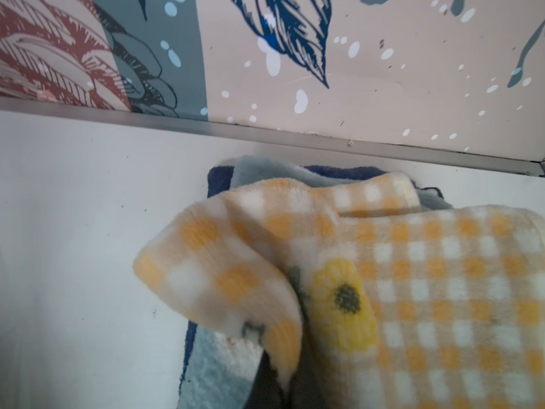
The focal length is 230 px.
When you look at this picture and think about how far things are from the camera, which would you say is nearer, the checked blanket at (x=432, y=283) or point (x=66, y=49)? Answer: The checked blanket at (x=432, y=283).
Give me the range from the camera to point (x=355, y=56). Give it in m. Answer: About 0.241 meters.
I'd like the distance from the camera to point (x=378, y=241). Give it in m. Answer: About 0.151 meters.
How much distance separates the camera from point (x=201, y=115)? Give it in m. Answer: About 0.294 meters.
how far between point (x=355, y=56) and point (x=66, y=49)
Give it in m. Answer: About 0.290 meters.
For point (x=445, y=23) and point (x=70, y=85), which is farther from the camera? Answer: Point (x=70, y=85).
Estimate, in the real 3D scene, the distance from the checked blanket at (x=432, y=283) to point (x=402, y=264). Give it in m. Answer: About 0.019 meters.
